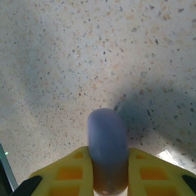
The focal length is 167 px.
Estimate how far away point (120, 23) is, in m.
0.110
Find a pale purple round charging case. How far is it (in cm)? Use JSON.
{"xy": [107, 141], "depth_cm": 7.8}
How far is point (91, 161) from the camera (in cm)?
7.5
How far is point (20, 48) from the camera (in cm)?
21.6
